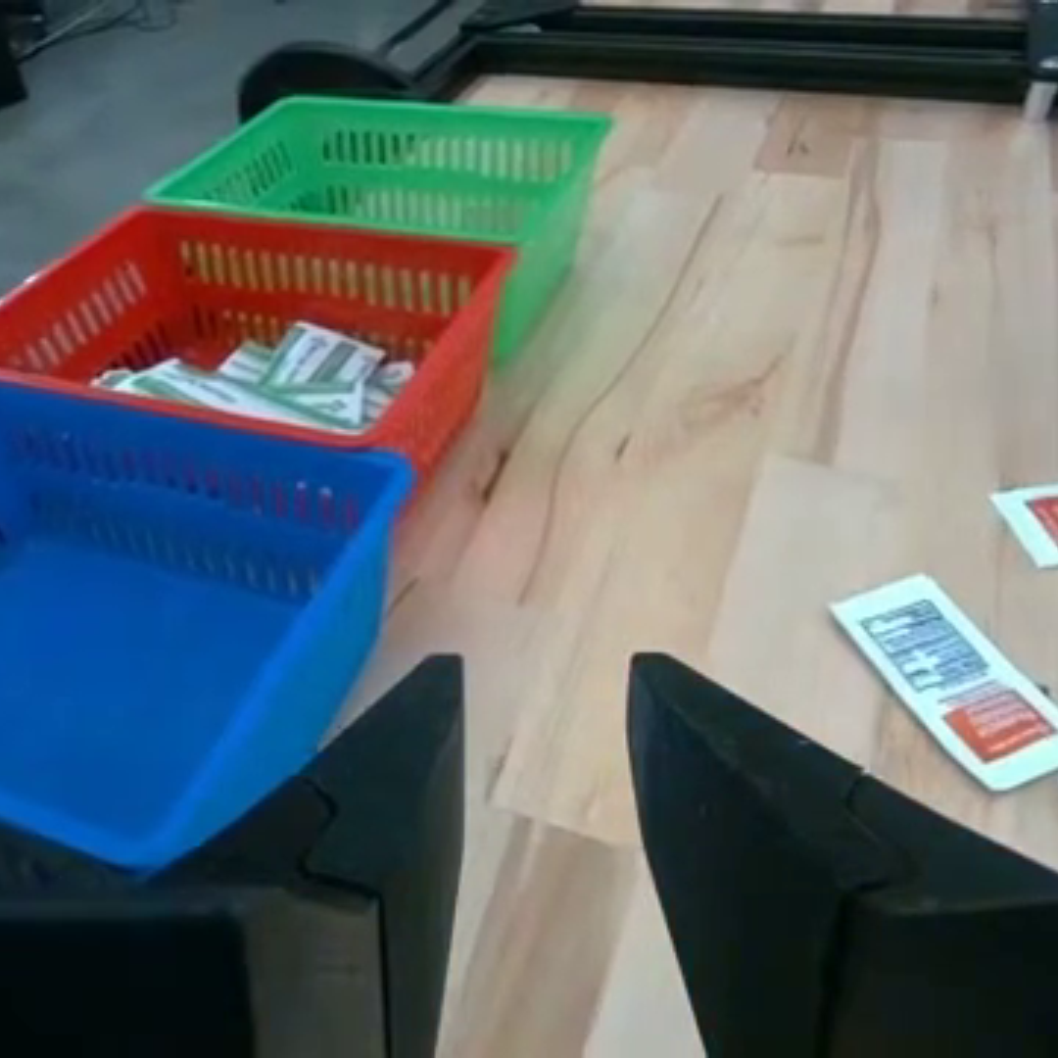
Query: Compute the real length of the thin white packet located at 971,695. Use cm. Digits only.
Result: 6.1
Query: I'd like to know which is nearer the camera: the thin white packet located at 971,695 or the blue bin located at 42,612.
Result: thin white packet
